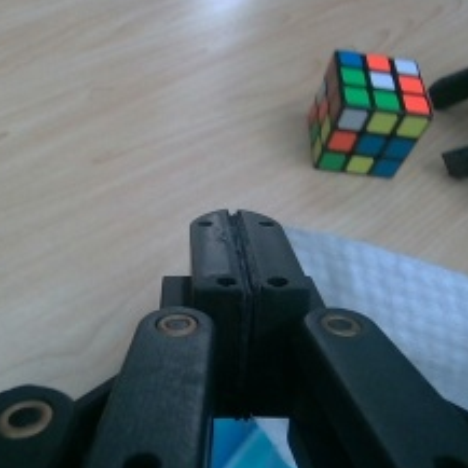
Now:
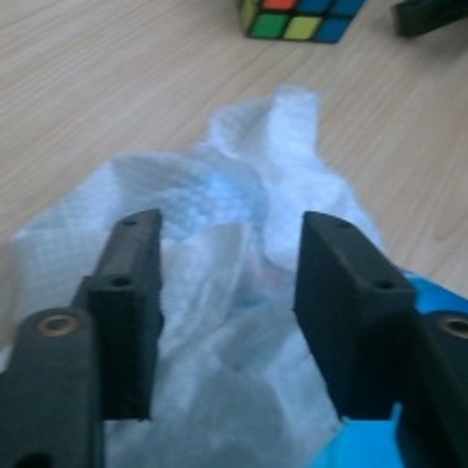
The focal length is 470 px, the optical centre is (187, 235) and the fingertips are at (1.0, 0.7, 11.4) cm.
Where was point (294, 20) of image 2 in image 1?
[353, 159]
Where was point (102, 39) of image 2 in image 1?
[203, 162]
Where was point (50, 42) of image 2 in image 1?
[166, 160]
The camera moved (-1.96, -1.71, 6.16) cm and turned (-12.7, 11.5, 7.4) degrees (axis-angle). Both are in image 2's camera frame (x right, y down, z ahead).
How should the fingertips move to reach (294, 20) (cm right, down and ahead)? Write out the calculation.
Same point in image 1: (353, 159)
Lens distortion: small
Without the rotation = (353, 159) rotated by (12.7, -11.5, -7.4) degrees = (242, 37)
Parallax in x = 242 - 294 = -52 px
Pixels from centre = 242 - 187 = 55 px
Depth = (focal length × move right - pixels from centre × move ahead) / parallax = (470 × (-1.96) - 55 × 6.16) / (-52) = (-921.2 - 338.8) / (-52) = -1260 / (-52) = 24.2 cm
Right of the camera = (x - centre x) × depth / focal length = (294 - 187) × 24.2 / 470 = 5.5 cm
Down from the camera = (y - centre y) × depth / focal length = (20 - 235) × 24.2 / 470 = -11.1 cm
From the fingertips = (right, down, depth) - fingertips = (5.5, -11.1, 24.2) - (1.0, 0.7, 11.4) = (4.5, -11.8, 12.8) cm
Between the fingers? no
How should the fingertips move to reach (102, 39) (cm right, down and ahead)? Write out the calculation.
Same point in image 1: (203, 162)
Lens distortion: small
Without the rotation = (203, 162) rotated by (12.7, -11.5, -7.4) degrees = (88, 52)
Parallax in x = 88 - 102 = -14 px
Pixels from centre = 88 - 187 = -99 px
Depth = (focal length × move right - pixels from centre × move ahead) / parallax = (470 × (-1.96) - (-99) × 6.16) / (-14) = (-921.2 - (-609.84)) / (-14) = -311.36 / (-14) = 22.2 cm
Right of the camera = (x - centre x) × depth / focal length = (102 - 187) × 22.2 / 470 = -4.0 cm
Down from the camera = (y - centre y) × depth / focal length = (39 - 235) × 22.2 / 470 = -9.3 cm
From the fingertips = (right, down, depth) - fingertips = (-4.0, -9.3, 22.2) - (1.0, 0.7, 11.4) = (-5.0, -10.0, 10.8) cm
Between the fingers? no
